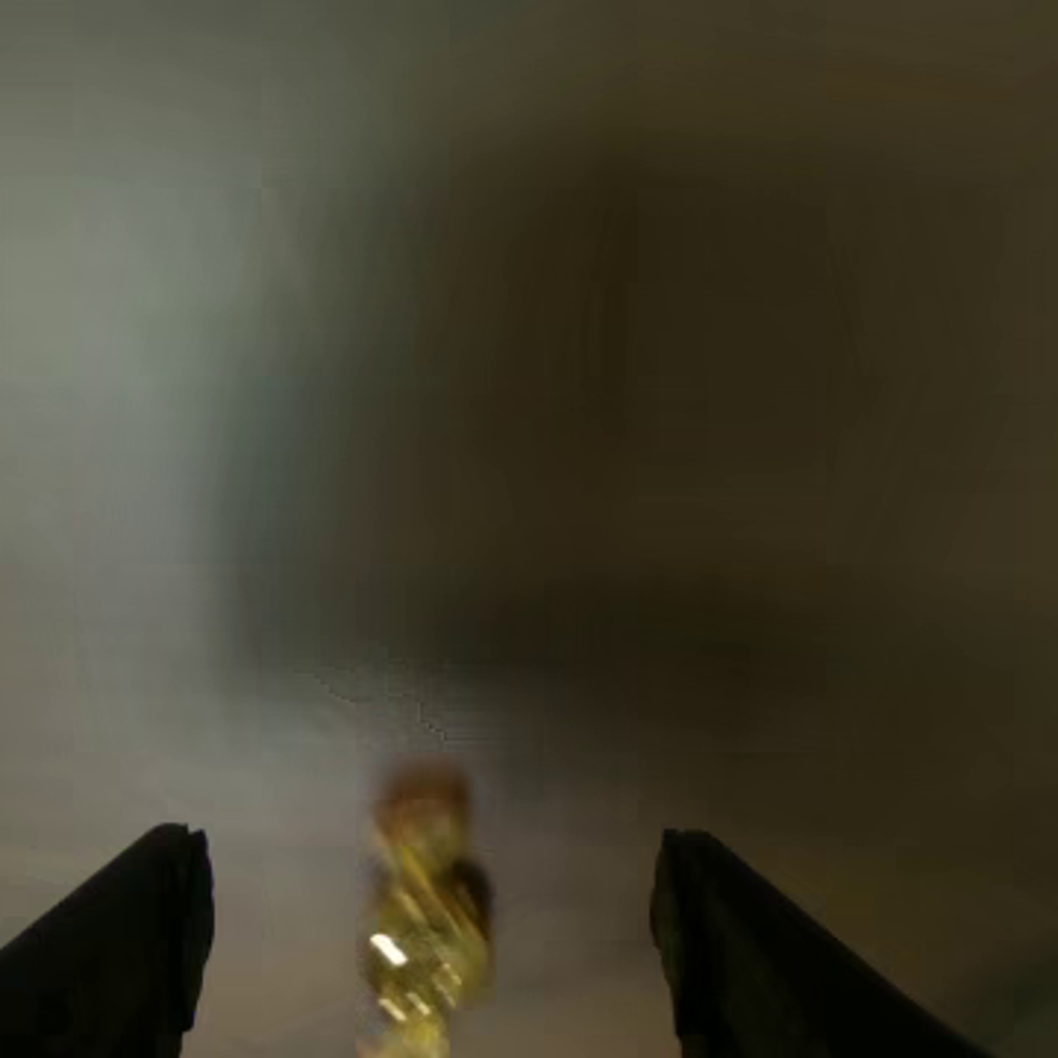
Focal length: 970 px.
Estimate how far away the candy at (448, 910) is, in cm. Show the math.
Real size ≈ 2.2 cm
Opposite edges: (369, 908), (493, 912)
Apparent size = √((493 − 369)² + (912 − 908)²) = 124 px
Depth = focal length × real size ÷ apparent size = 970 × 2.2 ÷ 124 = 17.2 cm
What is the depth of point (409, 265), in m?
0.145
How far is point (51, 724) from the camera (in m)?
0.159
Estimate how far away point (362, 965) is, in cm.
17.1
